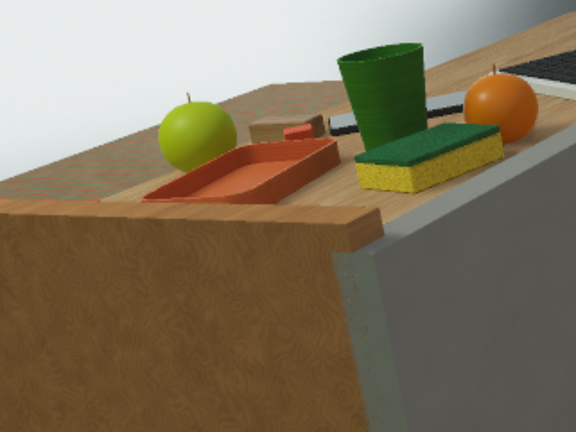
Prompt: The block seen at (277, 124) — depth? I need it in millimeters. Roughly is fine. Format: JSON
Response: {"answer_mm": 1396}

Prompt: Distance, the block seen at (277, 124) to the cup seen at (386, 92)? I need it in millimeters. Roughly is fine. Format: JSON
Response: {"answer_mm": 241}

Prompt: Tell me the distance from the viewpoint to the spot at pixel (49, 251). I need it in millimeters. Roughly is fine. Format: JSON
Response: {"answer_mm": 619}

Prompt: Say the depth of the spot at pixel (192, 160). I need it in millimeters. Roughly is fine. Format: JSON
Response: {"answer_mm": 1302}

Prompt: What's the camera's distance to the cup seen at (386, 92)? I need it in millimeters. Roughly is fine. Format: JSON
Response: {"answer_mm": 1175}

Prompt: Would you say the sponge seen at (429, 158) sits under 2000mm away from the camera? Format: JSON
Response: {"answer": true}

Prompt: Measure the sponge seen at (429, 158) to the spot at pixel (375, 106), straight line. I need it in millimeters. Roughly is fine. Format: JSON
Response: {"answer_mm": 108}

